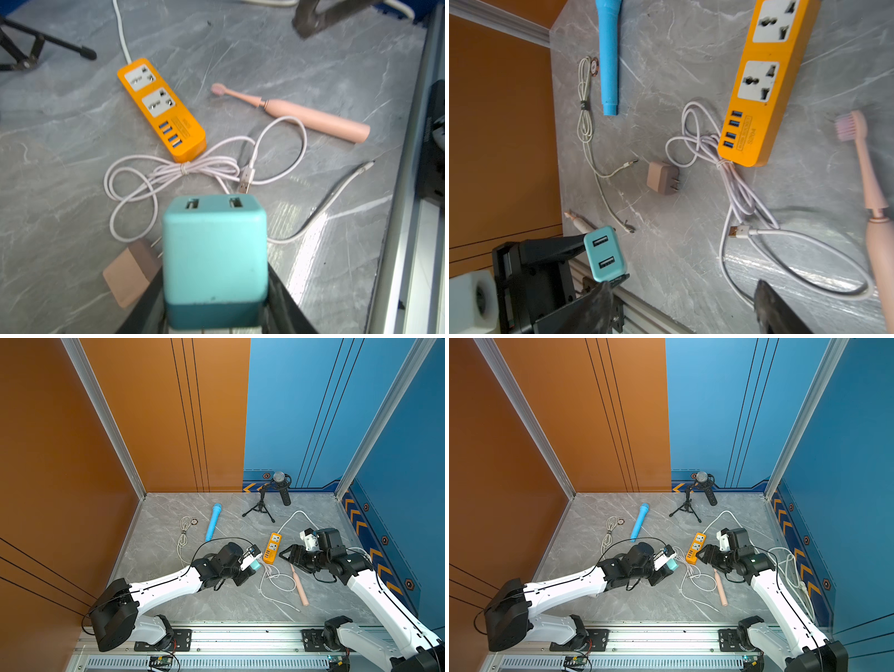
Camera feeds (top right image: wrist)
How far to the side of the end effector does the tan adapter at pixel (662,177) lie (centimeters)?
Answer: left by 3.4 cm
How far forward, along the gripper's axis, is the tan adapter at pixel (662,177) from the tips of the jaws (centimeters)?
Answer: 21.0 cm
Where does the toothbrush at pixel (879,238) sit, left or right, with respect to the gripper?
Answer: right
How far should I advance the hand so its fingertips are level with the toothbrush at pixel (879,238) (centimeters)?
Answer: 5.9 cm
